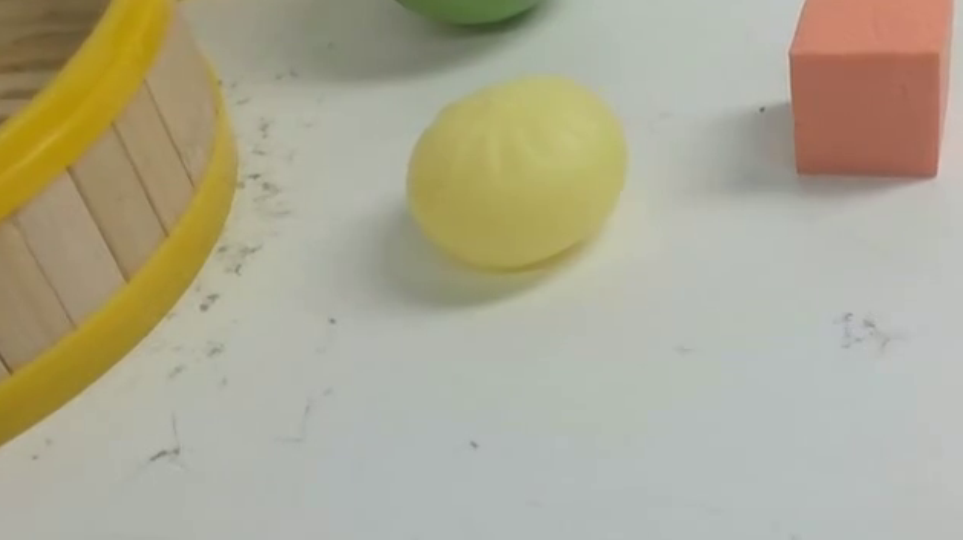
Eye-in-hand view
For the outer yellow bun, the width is 5.2 cm.
